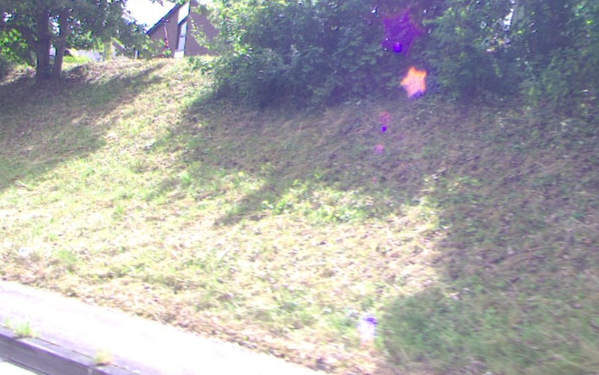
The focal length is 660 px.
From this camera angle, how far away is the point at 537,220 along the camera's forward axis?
25.5ft

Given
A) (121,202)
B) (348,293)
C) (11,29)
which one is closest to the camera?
(348,293)

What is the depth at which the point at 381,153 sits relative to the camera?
10.8m

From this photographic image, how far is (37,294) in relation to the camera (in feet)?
25.8

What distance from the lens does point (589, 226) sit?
7.36 metres

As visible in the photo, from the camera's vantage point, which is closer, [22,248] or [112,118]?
[22,248]

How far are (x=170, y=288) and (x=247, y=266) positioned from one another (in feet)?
2.90

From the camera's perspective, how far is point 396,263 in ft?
24.3

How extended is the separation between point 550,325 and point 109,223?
6518 millimetres

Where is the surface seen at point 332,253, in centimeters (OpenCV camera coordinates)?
(41, 75, 787)

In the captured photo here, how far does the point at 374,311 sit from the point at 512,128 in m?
5.44

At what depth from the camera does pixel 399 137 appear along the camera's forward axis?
11.4m

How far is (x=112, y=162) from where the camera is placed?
1329 centimetres

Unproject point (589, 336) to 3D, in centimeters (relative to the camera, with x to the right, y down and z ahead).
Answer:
(250, 123, 542)

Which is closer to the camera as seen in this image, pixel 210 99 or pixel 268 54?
pixel 268 54

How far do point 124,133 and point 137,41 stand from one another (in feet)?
16.4

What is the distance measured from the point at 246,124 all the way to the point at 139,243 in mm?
5638

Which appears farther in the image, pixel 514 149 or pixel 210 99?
pixel 210 99

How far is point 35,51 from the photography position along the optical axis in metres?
21.0

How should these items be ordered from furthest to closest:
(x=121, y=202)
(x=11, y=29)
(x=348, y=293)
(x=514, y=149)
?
(x=11, y=29), (x=121, y=202), (x=514, y=149), (x=348, y=293)

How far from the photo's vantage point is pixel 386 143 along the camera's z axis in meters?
11.1

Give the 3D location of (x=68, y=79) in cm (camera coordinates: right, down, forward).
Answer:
(-695, -312, 2108)

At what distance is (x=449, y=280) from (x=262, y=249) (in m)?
2.40
